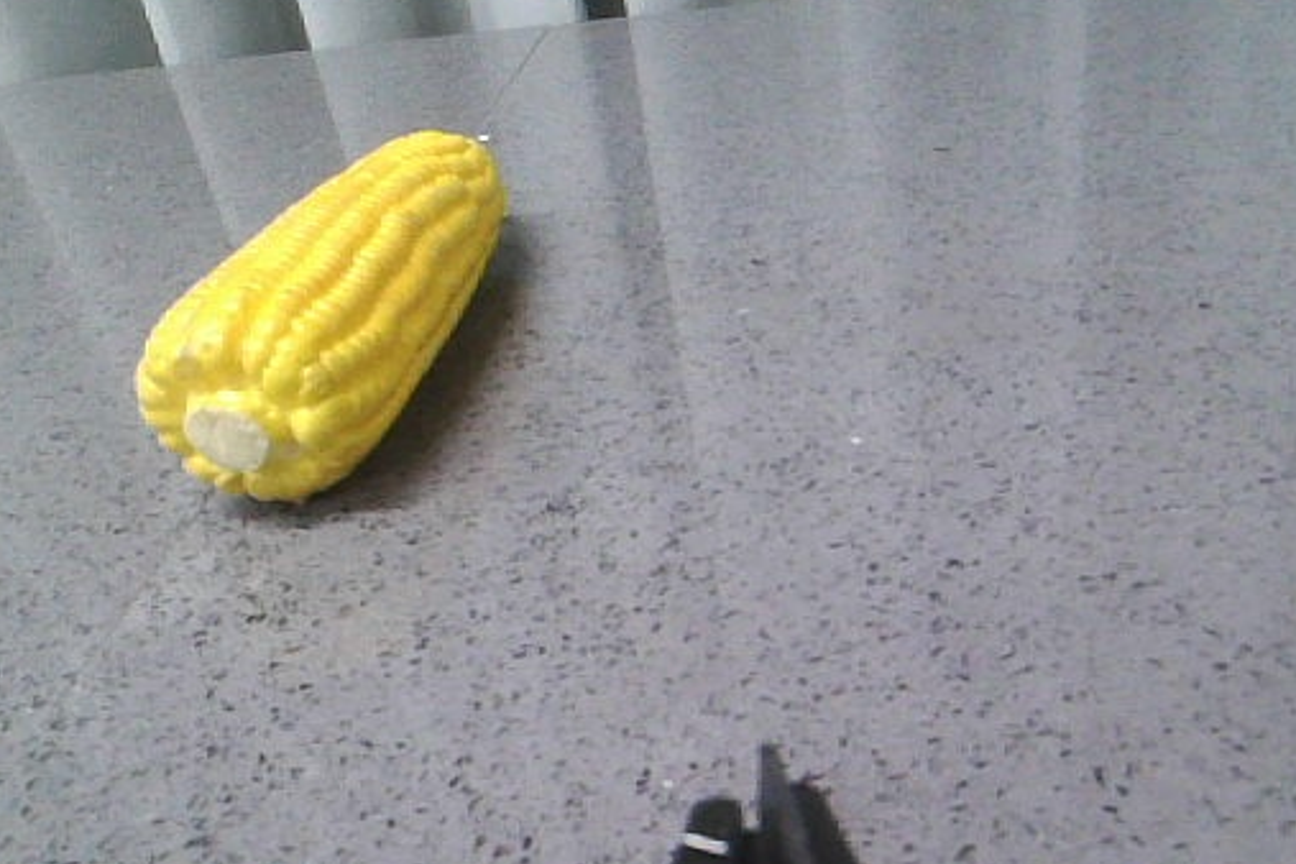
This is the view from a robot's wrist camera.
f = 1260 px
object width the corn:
5.2 cm
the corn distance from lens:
25.8 cm
